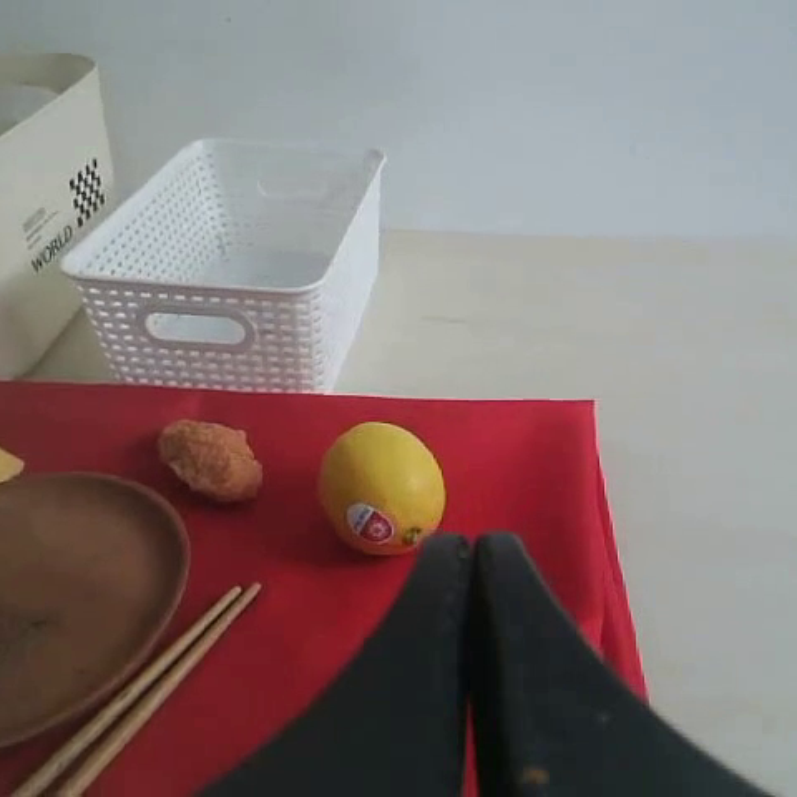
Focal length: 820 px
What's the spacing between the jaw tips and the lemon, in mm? 247 mm.
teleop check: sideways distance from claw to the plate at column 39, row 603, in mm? Left by 184 mm.
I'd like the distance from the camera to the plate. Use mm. 358 mm.
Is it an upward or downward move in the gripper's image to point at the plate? Down.
